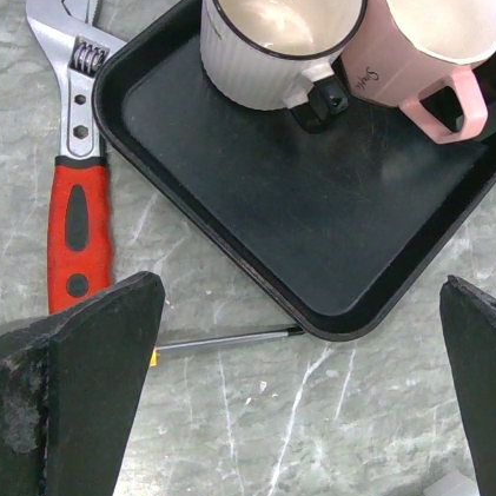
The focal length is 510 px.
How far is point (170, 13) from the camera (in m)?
0.33
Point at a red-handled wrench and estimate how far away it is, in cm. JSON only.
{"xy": [79, 46], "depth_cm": 31.8}
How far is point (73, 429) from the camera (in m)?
0.10
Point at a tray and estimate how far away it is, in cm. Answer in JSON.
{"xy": [332, 209], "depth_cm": 36.3}
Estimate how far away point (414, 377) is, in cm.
36.7
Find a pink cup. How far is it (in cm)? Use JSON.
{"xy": [440, 13], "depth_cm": 29.4}
